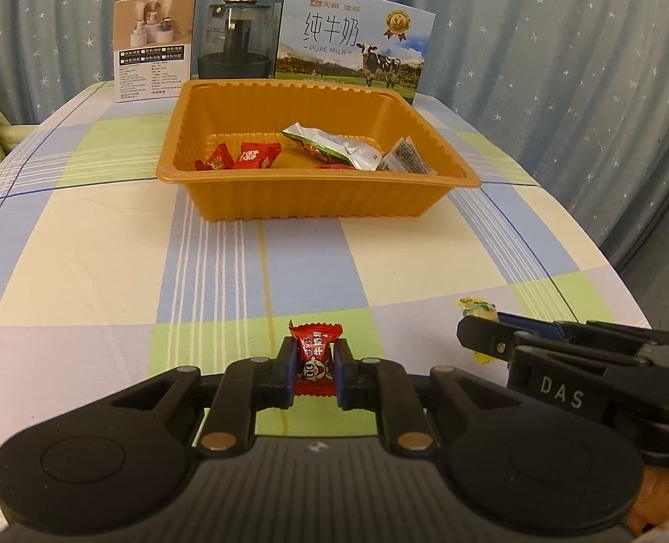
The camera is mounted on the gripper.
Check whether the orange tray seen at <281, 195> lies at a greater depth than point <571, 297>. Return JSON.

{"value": false}

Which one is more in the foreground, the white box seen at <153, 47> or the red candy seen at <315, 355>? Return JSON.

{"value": "red candy"}

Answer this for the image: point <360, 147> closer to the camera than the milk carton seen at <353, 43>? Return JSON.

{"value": true}

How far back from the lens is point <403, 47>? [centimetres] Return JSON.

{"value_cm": 49.7}

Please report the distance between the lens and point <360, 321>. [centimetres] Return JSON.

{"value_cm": 23.0}

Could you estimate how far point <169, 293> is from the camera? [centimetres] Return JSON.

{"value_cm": 21.3}

